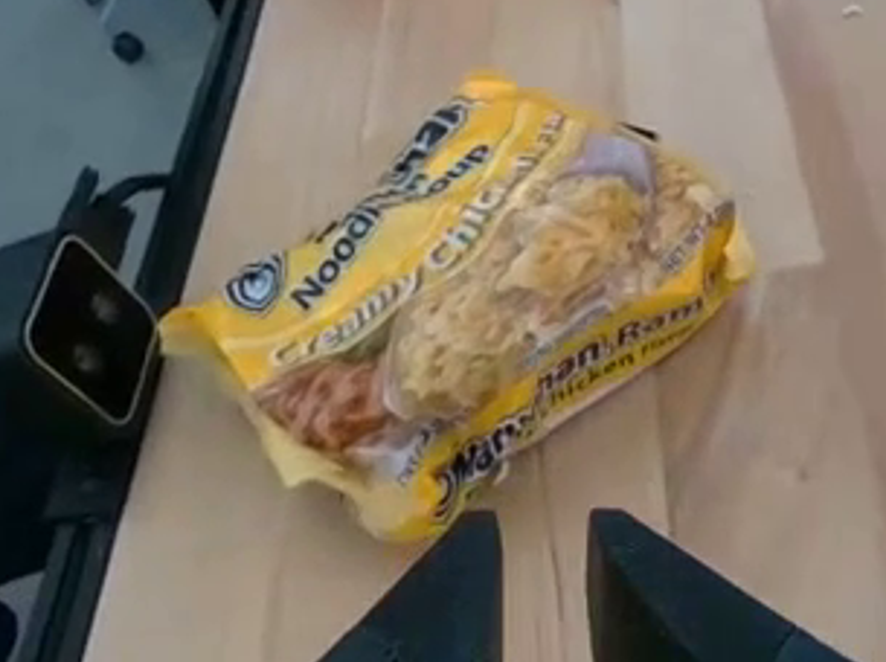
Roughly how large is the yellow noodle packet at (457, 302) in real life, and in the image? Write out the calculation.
Physical size ≈ 12.4 cm
Edges: (266, 452), (662, 142)
Apparent size = √((662 − 266)² + (452 − 142)²) = 503 px
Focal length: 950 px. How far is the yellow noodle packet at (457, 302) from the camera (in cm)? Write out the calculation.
Distance = focal length × physical size / apparent size = 950 × 12.4 / 503 = 23.4 cm
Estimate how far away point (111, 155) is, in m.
1.881
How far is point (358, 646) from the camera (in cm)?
7.2
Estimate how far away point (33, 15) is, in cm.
236.4
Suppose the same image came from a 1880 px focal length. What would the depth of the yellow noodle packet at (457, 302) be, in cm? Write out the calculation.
Distance = focal length × physical size / apparent size = 1880 × 12.4 / 503 = 46.3 cm
